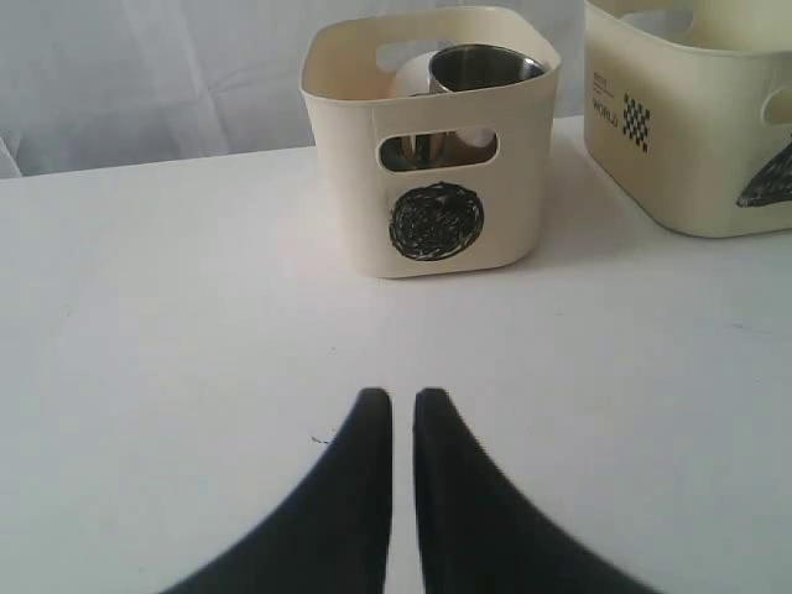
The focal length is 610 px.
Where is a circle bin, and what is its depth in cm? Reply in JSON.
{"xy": [427, 149], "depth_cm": 43.7}
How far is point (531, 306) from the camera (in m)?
0.433
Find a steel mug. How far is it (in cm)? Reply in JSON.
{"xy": [477, 68], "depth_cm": 49.2}
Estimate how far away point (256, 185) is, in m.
0.646
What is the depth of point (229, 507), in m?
0.325
